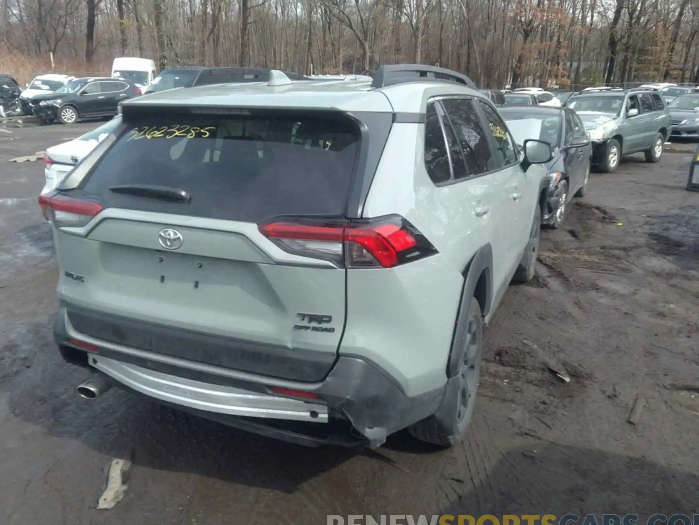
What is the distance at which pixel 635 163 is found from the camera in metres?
16.4

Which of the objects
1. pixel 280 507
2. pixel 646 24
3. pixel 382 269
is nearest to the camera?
pixel 382 269

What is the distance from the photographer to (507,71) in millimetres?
41527

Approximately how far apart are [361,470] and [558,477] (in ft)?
3.44

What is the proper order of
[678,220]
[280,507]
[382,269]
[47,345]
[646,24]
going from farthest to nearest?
[646,24], [678,220], [47,345], [280,507], [382,269]

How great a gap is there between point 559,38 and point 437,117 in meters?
40.9

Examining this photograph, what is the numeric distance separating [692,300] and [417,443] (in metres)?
3.90

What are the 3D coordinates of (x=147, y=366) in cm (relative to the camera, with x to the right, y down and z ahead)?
(-97, 50, 297)

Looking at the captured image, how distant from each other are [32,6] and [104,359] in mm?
58190

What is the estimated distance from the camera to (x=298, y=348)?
2.64m

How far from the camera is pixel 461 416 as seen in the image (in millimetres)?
3579

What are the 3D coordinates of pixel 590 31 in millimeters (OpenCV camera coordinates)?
(16429, -15728, 42682)

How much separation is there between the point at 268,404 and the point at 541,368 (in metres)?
2.58

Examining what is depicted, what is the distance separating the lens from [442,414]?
3.22 meters

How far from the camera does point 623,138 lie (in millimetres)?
14762

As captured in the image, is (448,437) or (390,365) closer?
(390,365)

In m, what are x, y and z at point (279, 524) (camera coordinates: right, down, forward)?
(-0.33, 1.24, 2.96)

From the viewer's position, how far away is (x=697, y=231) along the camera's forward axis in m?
8.83

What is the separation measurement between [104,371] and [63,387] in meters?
1.32

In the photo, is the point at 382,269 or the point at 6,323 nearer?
the point at 382,269

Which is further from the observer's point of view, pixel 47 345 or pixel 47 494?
pixel 47 345

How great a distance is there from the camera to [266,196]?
271 cm

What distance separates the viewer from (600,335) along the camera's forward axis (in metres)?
5.24
